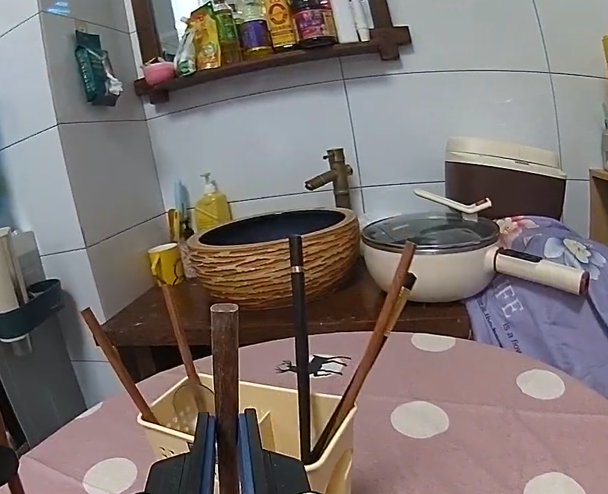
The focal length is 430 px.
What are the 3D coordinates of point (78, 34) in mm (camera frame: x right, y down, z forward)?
(-537, -573, 887)

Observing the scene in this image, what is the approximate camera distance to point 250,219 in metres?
1.128

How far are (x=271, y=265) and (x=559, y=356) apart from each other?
55.4 cm

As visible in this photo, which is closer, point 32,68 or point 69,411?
point 32,68

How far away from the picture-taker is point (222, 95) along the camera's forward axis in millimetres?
1163

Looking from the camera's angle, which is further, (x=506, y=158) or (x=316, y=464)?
(x=506, y=158)

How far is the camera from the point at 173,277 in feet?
3.720

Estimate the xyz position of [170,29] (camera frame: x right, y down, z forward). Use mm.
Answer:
(-374, -686, 1151)

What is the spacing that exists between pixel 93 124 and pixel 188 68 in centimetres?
29.9

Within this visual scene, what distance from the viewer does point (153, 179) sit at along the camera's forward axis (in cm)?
122.2

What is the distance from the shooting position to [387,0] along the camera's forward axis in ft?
3.351

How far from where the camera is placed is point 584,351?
0.592 metres

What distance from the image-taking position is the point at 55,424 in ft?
2.919

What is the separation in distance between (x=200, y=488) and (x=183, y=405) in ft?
0.842

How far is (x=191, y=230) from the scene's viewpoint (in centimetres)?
120.2

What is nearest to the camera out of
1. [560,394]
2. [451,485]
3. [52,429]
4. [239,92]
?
[451,485]

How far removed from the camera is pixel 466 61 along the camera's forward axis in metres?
1.032

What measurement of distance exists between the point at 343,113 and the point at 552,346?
2.561 feet

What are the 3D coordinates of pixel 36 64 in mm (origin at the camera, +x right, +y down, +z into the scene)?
(-590, -456, 790)

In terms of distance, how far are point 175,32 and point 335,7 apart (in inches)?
19.80

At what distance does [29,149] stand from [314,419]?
3.084ft

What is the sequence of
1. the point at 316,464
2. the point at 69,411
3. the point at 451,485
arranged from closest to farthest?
the point at 316,464, the point at 451,485, the point at 69,411

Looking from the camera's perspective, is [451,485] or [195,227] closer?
[451,485]
